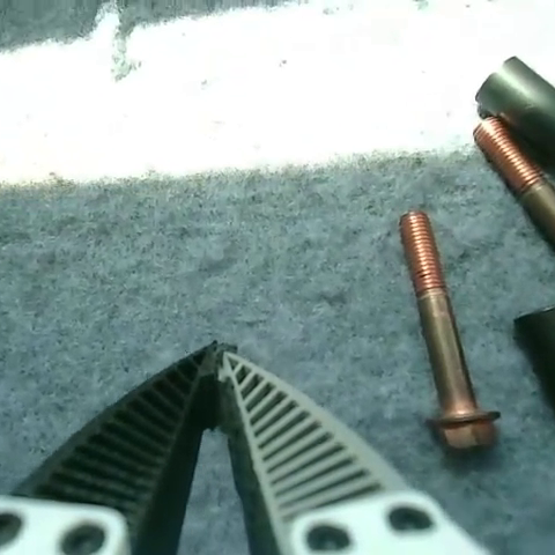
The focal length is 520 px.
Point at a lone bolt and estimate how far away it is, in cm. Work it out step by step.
Position in the image: (444, 331)
Endpoints: (401, 238), (475, 446)
Apparent size = √((475 - 401)² + (446 - 238)²) = 221 px
Physical size ≈ 6.6 cm
Depth = focal length · physical size / apparent size = 520 · 6.6 / 221 = 15.5 cm
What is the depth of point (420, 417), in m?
0.159
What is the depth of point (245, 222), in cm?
18.5
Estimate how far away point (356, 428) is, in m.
0.161
